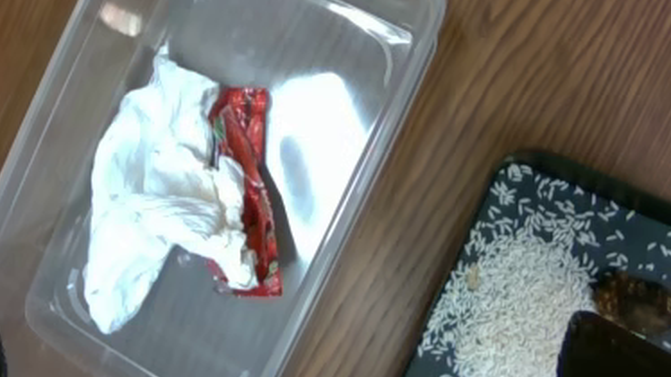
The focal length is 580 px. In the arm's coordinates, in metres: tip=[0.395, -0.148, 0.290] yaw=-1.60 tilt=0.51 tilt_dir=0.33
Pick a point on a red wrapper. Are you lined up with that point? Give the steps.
Red wrapper: at (253, 184)
Where the gripper would land: (367, 201)
Gap right in the picture ≈ -0.070 m
Gap up in the picture ≈ 0.012 m
Picture right, in the arm's axes = (cos(yaw), sin(yaw)) = (cos(-1.60), sin(-1.60)) = (-0.029, -1.000)
Picture up, in the arm's axes = (-sin(yaw), cos(yaw)) = (1.000, -0.029)
Move = gap right · picture right + gap up · picture up = -0.070 · (-0.029, -1.000) + 0.012 · (1.000, -0.029) = (0.014, 0.070) m
Goal = tip + move = (0.395, -0.148) + (0.014, 0.070) = (0.409, -0.078) m
Distance to move = √(0.014² + 0.070²) = 0.071 m
Lined up (within 0.02 m)? 0.071 ≥ 0.02, so no
